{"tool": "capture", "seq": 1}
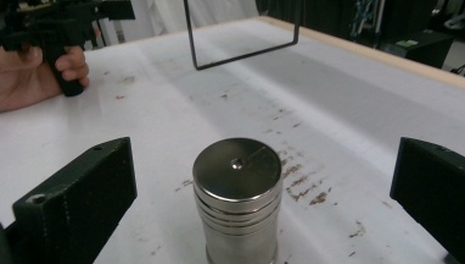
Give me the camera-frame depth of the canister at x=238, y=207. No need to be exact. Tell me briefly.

Estimated at 10 centimetres.

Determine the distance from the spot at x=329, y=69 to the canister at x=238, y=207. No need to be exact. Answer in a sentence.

That's roughly 34 centimetres.

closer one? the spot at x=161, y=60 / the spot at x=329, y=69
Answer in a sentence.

It's the spot at x=329, y=69.

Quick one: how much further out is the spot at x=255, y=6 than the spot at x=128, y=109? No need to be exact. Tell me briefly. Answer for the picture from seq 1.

Around 159 centimetres, I think.

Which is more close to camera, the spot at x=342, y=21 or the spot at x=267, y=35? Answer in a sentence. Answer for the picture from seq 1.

The spot at x=267, y=35 is closer to the camera.

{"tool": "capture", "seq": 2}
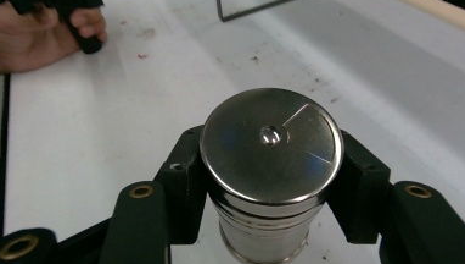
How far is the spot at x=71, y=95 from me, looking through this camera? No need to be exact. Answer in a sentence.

The spot at x=71, y=95 sits about 29 centimetres away.

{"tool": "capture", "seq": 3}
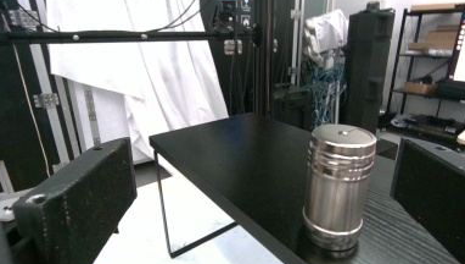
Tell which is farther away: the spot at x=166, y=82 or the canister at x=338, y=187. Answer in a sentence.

The spot at x=166, y=82 lies farther out.

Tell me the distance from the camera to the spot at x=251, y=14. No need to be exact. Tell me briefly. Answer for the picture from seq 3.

Estimated at 216 centimetres.

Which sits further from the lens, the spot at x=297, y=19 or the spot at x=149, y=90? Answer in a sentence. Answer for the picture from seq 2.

The spot at x=297, y=19 is deeper.

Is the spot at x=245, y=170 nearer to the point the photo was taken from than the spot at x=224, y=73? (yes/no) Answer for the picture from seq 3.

yes

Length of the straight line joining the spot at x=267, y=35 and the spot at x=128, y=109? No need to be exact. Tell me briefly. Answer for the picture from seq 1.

Somewhere around 34 centimetres.

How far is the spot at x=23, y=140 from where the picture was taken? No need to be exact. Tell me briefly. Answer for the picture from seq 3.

Around 162 centimetres.

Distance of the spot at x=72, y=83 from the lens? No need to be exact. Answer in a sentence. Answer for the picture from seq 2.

The depth is 30 centimetres.

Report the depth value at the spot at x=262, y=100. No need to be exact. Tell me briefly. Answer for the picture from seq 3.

Roughly 151 centimetres.

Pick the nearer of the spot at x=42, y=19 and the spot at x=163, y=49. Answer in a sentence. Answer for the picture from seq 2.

The spot at x=42, y=19 is nearer the lens.

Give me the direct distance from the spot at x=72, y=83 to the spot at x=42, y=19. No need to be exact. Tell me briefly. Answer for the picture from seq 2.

Just about 7 centimetres.

